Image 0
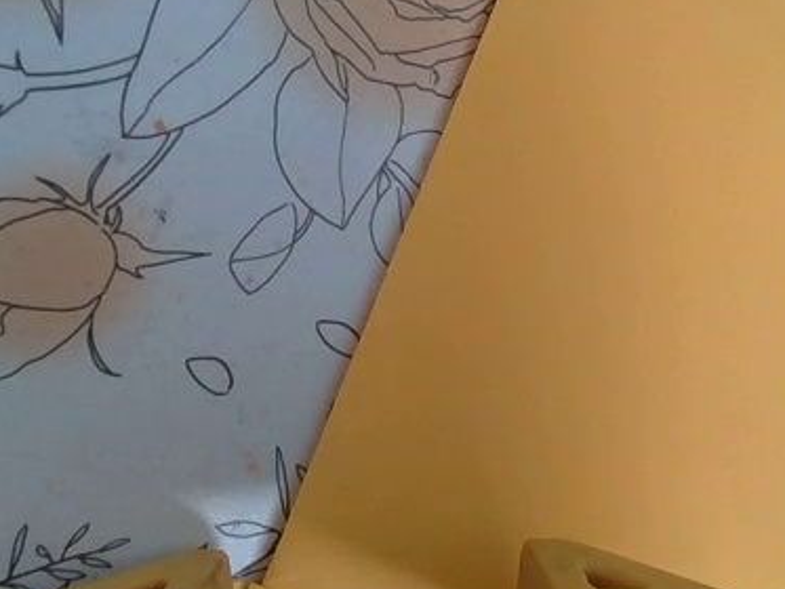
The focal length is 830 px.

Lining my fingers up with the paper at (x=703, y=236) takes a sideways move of 1.8 inches right.
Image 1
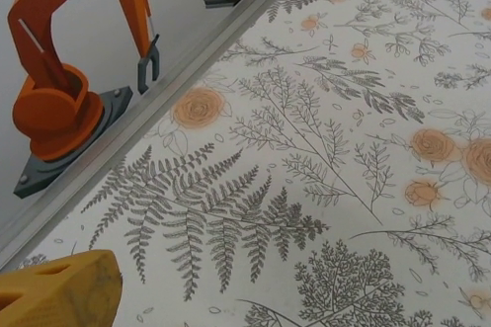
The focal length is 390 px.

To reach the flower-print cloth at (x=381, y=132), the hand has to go right.
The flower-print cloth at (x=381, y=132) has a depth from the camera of 11.0 inches.
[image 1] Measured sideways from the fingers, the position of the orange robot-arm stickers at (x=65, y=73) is 7.2 inches left.
